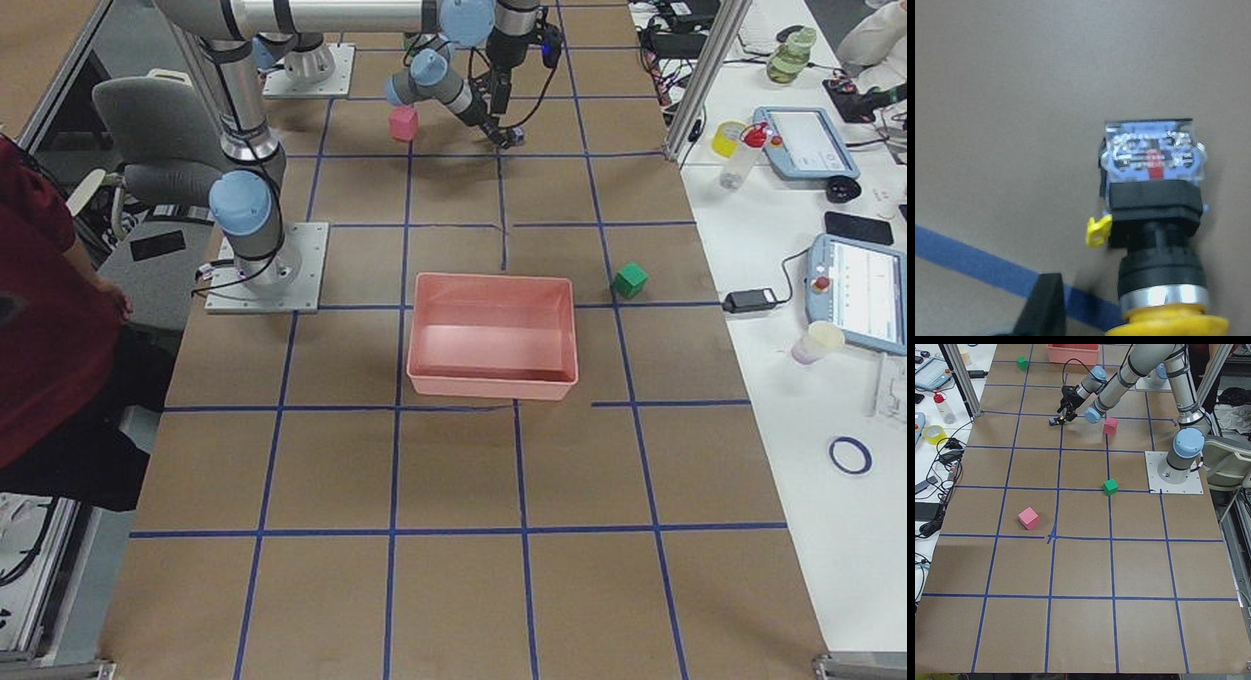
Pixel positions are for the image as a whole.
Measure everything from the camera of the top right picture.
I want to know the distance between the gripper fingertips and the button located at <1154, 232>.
The distance from the fingertips to the button located at <1154, 232> is 26 millimetres.

